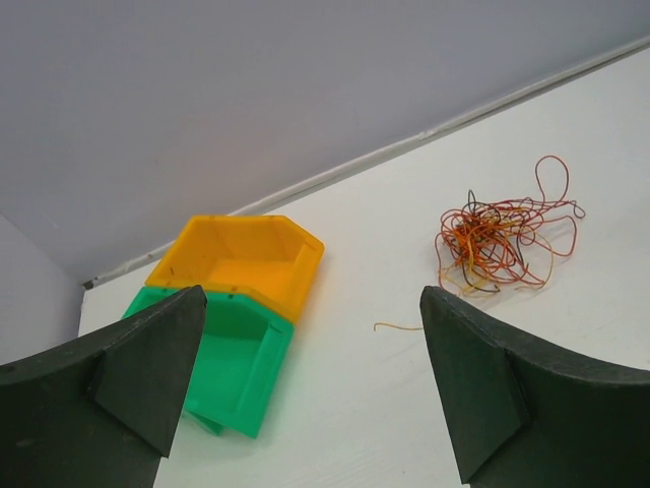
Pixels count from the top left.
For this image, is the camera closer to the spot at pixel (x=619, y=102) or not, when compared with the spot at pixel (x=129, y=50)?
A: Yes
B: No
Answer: B: No
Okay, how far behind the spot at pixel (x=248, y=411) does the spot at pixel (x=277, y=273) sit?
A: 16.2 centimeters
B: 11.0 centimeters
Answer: A: 16.2 centimeters
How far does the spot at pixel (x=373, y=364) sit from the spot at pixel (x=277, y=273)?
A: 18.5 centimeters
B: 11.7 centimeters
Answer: A: 18.5 centimeters
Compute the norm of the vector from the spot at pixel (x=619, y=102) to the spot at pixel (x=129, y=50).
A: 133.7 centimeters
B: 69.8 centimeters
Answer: B: 69.8 centimeters
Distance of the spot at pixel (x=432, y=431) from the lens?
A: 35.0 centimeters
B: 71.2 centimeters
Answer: A: 35.0 centimeters
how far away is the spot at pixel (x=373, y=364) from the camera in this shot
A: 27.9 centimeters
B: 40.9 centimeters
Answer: B: 40.9 centimeters
